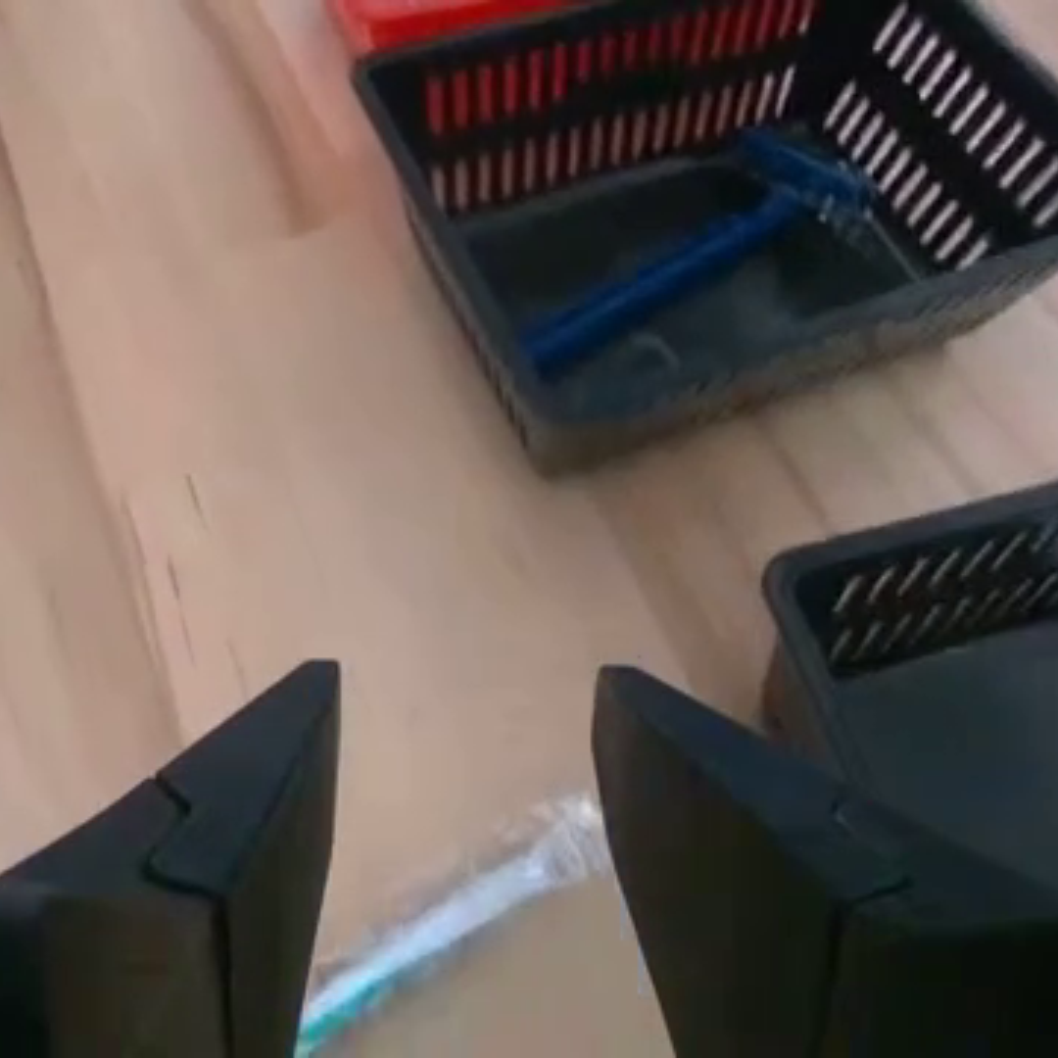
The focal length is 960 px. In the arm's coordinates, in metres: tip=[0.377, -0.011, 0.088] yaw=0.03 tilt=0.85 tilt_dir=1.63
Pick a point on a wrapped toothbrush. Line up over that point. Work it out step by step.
Wrapped toothbrush: at (448, 927)
Going straight down, the gripper lands at: (461, 857)
Offset right in the picture ≈ -0.003 m
Offset up in the picture ≈ -0.014 m
Picture right, in the arm's axes = (cos(yaw), sin(yaw)) = (cos(0.03), sin(0.03)) = (1.000, 0.030)
Picture up, in the arm's axes = (-sin(yaw), cos(yaw)) = (-0.030, 1.000)
Move = offset right · picture right + offset up · picture up = -0.003 · (1.000, 0.030) + (-0.014) · (-0.030, 1.000) = (-0.003, -0.014) m
Target = tip + move = (0.377, -0.011) + (-0.003, -0.014) = (0.374, -0.025) m
Distance to move = √((-0.003)² + (-0.014)²) = 0.014 m
Lined up to begin with (within 0.02 m)? 0.014 < 0.02, so yes
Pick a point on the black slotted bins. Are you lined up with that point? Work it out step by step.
Black slotted bins: at (991, 204)
Going straight down, the gripper lands at: (461, 857)
Offset right in the picture ≈ 0.137 m
Offset up in the picture ≈ 0.153 m
Picture right, in the arm's axes = (cos(yaw), sin(yaw)) = (cos(0.03), sin(0.03)) = (1.000, 0.030)
Picture up, in the arm's axes = (-sin(yaw), cos(yaw)) = (-0.030, 1.000)
Move = offset right · picture right + offset up · picture up = 0.137 · (1.000, 0.030) + 0.153 · (-0.030, 1.000) = (0.132, 0.157) m
Target = tip + move = (0.377, -0.011) + (0.132, 0.157) = (0.509, 0.146) m
Distance to move = √(0.132² + 0.157²) = 0.205 m
Lined up (within 0.02 m)? 0.205 ≥ 0.02, so no
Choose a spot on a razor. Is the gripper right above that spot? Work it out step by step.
Razor: at (683, 263)
Going straight down, the gripper lands at: (461, 857)
Offset right in the picture ≈ 0.063 m
Offset up in the picture ≈ 0.150 m
Picture right, in the arm's axes = (cos(yaw), sin(yaw)) = (cos(0.03), sin(0.03)) = (1.000, 0.030)
Picture up, in the arm's axes = (-sin(yaw), cos(yaw)) = (-0.030, 1.000)
Move = offset right · picture right + offset up · picture up = 0.063 · (1.000, 0.030) + 0.150 · (-0.030, 1.000) = (0.059, 0.152) m
Target = tip + move = (0.377, -0.011) + (0.059, 0.152) = (0.436, 0.141) m
Distance to move = √(0.059² + 0.152²) = 0.163 m
Lined up (within 0.02 m)? 0.163 ≥ 0.02, so no
